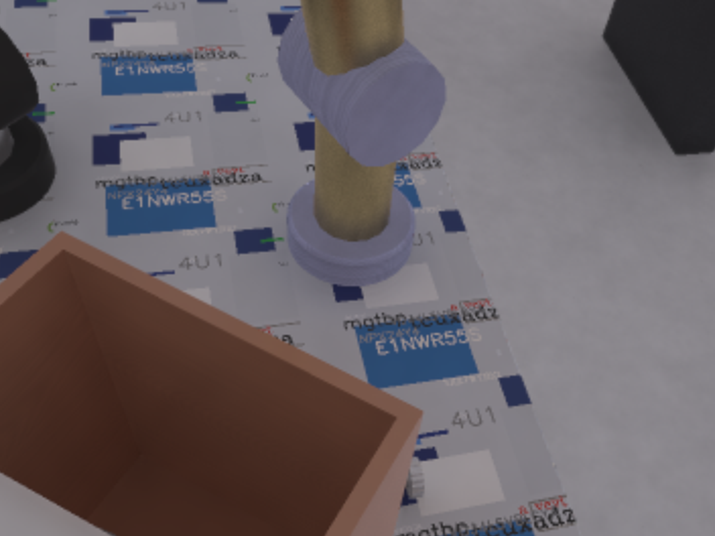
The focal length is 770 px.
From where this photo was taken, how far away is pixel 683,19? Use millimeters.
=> 2066 mm
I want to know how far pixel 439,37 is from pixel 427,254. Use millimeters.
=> 1881 mm
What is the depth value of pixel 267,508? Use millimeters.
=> 503 mm
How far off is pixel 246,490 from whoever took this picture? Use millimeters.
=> 497 mm
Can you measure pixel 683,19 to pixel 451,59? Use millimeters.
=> 660 mm
